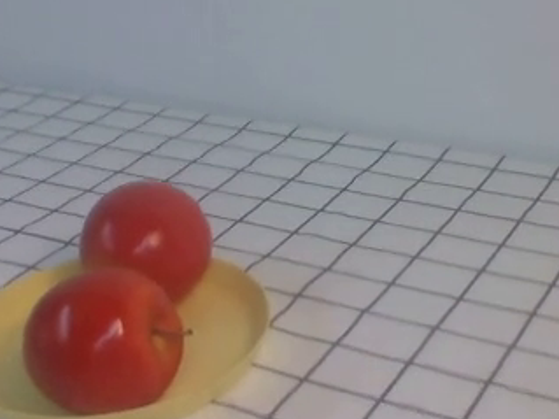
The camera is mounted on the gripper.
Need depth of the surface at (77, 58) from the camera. 106.8 centimeters
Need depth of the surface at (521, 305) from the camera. 70.7 centimeters
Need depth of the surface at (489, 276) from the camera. 74.5 centimeters
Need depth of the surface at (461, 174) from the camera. 89.5 centimeters
